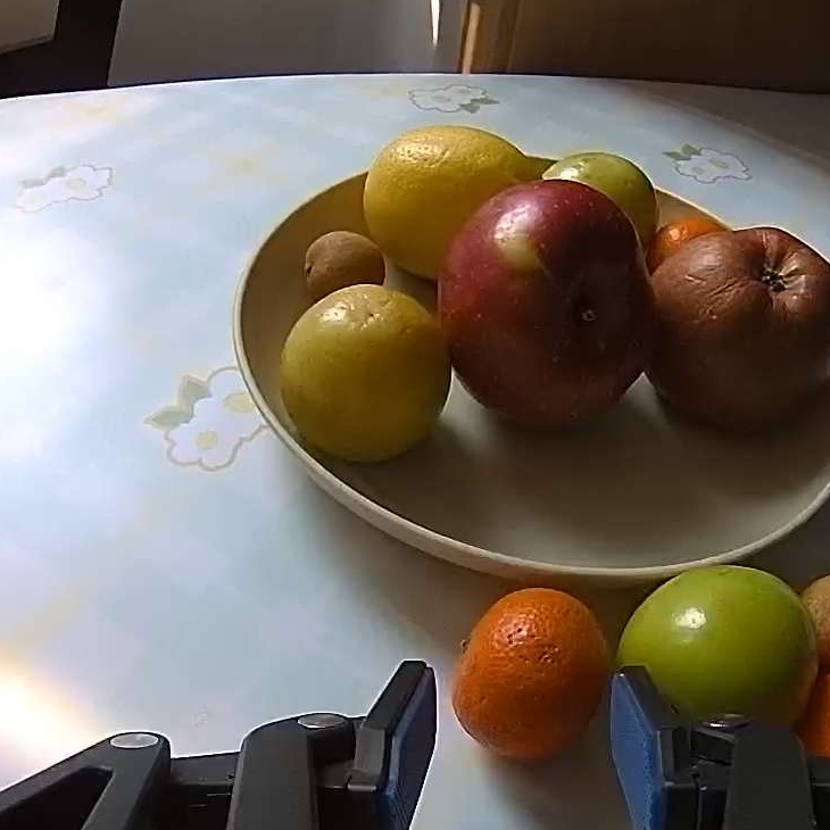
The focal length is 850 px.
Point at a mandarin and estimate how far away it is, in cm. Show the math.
Position in the image: (531, 672)
Opposite edges: (493, 753), (571, 596)
Span in pixels = √((571 − 493)² + (753 − 596)²) = 175 px
Physical span ≈ 3.8 cm
Depth = focal length × physical span / span in pixels = 850 × 3.8 / 175 = 18.5 cm
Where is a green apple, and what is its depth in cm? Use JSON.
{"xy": [716, 644], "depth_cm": 17.4}
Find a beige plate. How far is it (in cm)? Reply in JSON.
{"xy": [557, 525], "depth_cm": 23.4}
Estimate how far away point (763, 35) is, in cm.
51.1
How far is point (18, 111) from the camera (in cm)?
35.6
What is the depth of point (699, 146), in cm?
42.1
